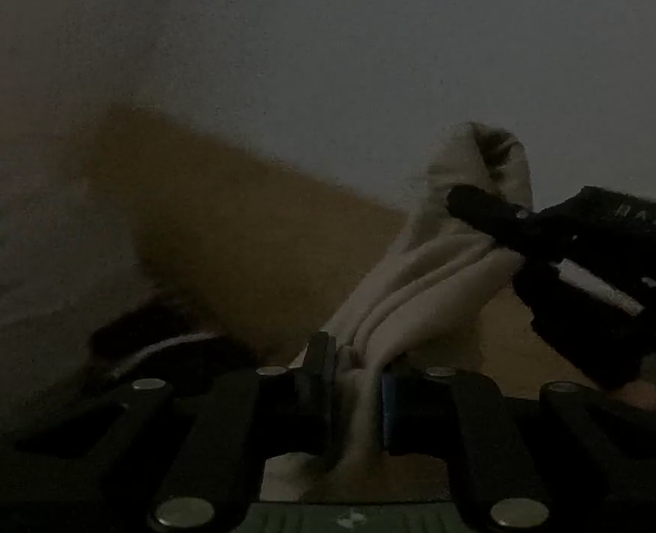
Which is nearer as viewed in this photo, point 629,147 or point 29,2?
point 629,147

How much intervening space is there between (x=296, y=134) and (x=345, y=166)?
0.411 ft

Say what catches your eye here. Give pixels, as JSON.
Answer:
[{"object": "beige garment", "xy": [415, 294]}, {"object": "wooden headboard", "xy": [245, 242]}, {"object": "dark printed cloth", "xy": [155, 346]}]

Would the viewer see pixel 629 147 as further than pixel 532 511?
Yes

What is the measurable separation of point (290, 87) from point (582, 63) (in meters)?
0.543

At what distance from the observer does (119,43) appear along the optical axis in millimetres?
1147

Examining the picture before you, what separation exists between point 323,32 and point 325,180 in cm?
28.1

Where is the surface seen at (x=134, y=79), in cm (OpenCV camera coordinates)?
(-45.6, -42.6, 122.1)

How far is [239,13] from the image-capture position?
109.9 cm

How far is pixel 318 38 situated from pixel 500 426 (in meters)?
1.026

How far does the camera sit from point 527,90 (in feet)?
2.653

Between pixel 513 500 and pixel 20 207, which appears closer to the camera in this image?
pixel 513 500

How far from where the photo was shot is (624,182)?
0.739m

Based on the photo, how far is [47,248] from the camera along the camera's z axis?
1.742ft

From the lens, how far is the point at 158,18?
1.187m

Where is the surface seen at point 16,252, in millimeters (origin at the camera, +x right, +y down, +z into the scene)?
(-312, -7, 507)

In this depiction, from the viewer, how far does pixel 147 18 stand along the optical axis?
1168mm

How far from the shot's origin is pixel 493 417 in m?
0.087
